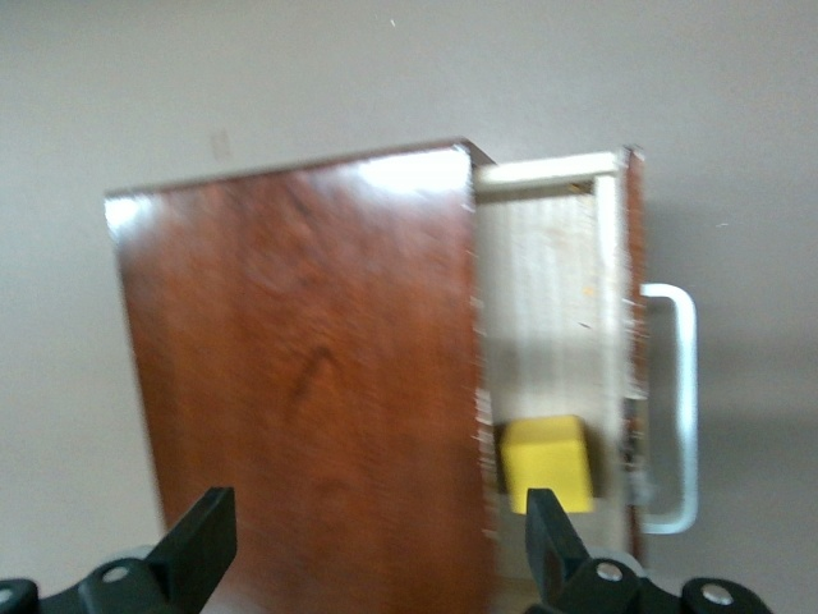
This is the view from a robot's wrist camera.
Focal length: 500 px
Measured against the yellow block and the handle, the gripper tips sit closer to the yellow block.
